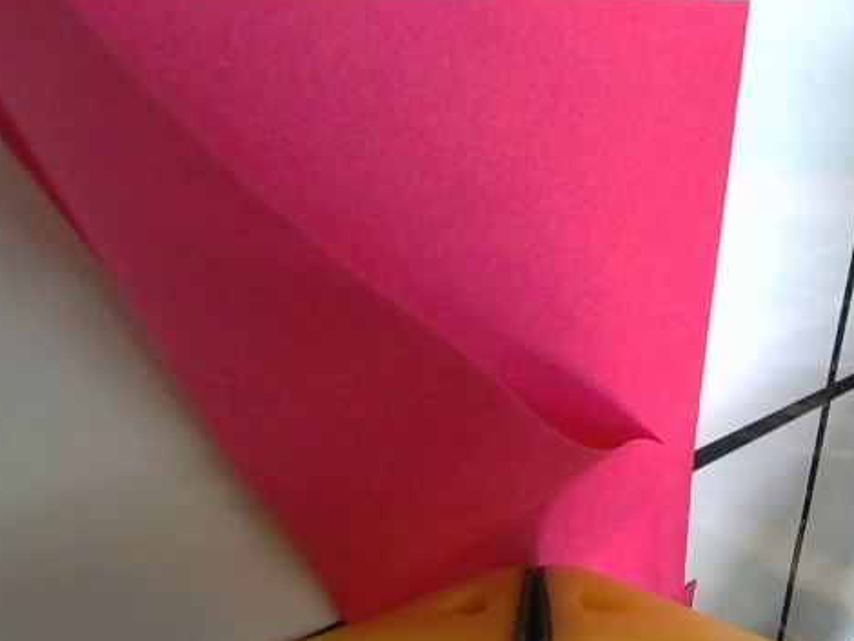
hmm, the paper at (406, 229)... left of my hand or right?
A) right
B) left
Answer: B) left
